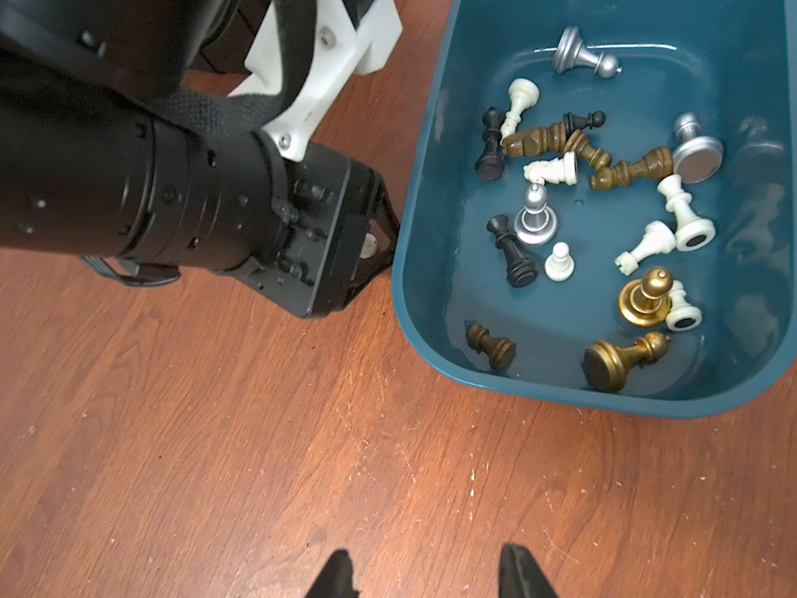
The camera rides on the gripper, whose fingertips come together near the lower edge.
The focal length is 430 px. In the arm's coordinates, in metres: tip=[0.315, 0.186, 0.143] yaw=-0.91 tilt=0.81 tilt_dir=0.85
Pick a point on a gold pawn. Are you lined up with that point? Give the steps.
Gold pawn: at (611, 360)
Where the gripper would land if it went straight down: (491, 529)
Error right in the image ≈ 0.064 m
Error up in the image ≈ 0.074 m
Image right, in the arm's axes = (cos(yaw), sin(yaw)) = (cos(-0.91), sin(-0.91)) = (0.614, -0.790)
Image up, in the arm's axes = (-sin(yaw), cos(yaw)) = (0.790, 0.614)
Move = error right · image right + error up · image up = 0.064 · (0.614, -0.790) + 0.074 · (0.790, 0.614) = (0.098, -0.005) m
Target = tip + move = (0.315, 0.186) + (0.098, -0.005) = (0.413, 0.181) m
Distance to move = √(0.098² + (-0.005)²) = 0.098 m
Lined up (within 0.02 m)? 0.098 ≥ 0.02, so no
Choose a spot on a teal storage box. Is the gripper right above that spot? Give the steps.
Teal storage box: at (696, 21)
Where the gripper would land if it went straight down: (491, 529)
Error right in the image ≈ 0.132 m
Error up in the image ≈ 0.261 m
Image right, in the arm's axes = (cos(yaw), sin(yaw)) = (cos(-0.91), sin(-0.91)) = (0.614, -0.790)
Image up, in the arm's axes = (-sin(yaw), cos(yaw)) = (0.790, 0.614)
Move = error right · image right + error up · image up = 0.132 · (0.614, -0.790) + 0.261 · (0.790, 0.614) = (0.287, 0.056) m
Target = tip + move = (0.315, 0.186) + (0.287, 0.056) = (0.602, 0.242) m
Distance to move = √(0.287² + 0.056²) = 0.292 m
Lined up (within 0.02 m)? 0.292 ≥ 0.02, so no
